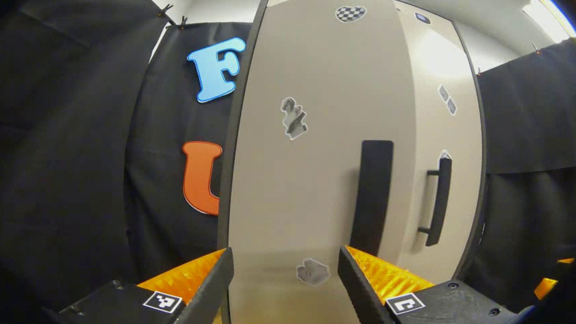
Checking: how far is the spot at pixel 124,170 from my camera right now? A rough figure will do.

68 centimeters

Give an estimate of the distance between the spot at pixel 209,121 and the spot at pixel 187,121. A rough figure will do.

9 centimeters

Need depth of the spot at pixel 209,121 from the camera. A rough figure will do.

77 centimeters

Need the farther of the spot at pixel 204,12 and the spot at pixel 166,15 from the camera.

the spot at pixel 204,12

Find the depth of the spot at pixel 187,121. A rough figure will do.

76 centimeters

From the spot at pixel 167,149, how far is the spot at pixel 208,88? A rough figure will do.

32 centimeters

